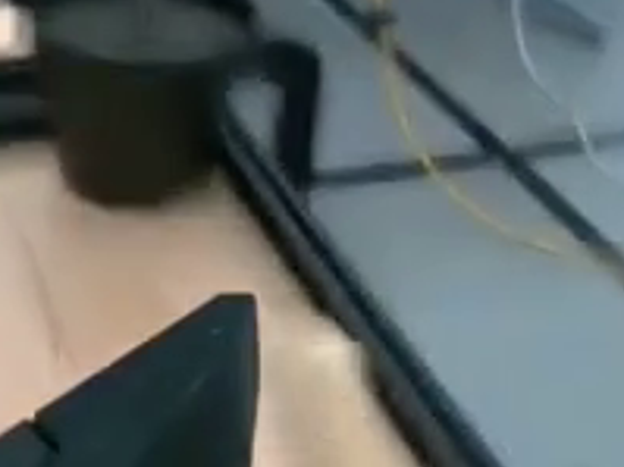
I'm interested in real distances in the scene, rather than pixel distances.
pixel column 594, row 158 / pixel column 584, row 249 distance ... 1.3 feet.
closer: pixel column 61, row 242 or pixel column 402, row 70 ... Pixel column 61, row 242.
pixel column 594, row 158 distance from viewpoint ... 7.9 feet.
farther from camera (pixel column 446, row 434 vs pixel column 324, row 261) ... Pixel column 324, row 261.
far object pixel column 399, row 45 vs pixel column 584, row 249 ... Pixel column 399, row 45.
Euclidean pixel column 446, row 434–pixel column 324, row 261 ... 0.4 feet.
